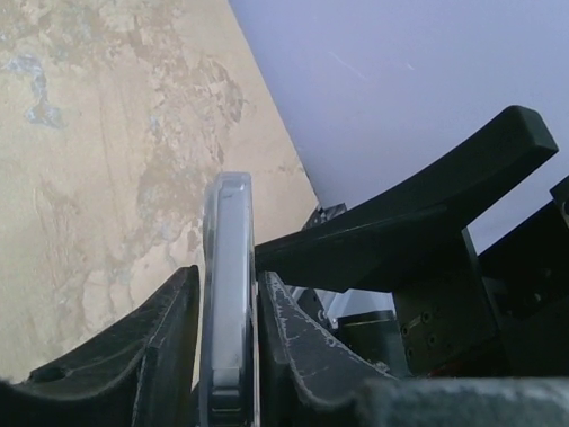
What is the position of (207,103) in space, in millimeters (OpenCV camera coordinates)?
(-84, -120, 521)

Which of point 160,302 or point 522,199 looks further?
point 522,199

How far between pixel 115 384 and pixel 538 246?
0.149 metres

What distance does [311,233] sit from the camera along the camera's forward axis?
0.613 feet

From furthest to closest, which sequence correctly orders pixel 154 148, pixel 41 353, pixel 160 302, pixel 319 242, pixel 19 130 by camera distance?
pixel 154 148 > pixel 19 130 > pixel 41 353 > pixel 319 242 > pixel 160 302

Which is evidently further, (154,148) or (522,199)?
(522,199)

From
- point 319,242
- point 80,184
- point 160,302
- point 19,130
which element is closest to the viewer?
point 160,302

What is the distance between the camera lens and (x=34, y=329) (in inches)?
11.63

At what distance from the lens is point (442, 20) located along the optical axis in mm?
593

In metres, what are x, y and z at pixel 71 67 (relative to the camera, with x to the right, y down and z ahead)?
(-0.168, -0.116, 0.368)

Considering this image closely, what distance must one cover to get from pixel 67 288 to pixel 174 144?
7.14 inches

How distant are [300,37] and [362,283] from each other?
1.730 feet

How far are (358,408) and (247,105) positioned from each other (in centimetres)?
58.0

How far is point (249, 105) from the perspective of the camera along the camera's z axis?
0.596 m

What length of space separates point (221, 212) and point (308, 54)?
58.3 centimetres

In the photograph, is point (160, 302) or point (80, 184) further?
point (80, 184)

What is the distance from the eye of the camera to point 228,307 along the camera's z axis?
0.112m

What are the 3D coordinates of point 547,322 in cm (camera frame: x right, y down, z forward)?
(7.6, 3.2, 14.6)

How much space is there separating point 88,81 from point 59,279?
164 mm

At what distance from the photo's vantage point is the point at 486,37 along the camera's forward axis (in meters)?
0.585

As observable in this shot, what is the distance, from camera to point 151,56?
45.5cm

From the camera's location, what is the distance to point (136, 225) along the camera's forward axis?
390 millimetres

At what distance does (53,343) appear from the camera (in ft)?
1.000
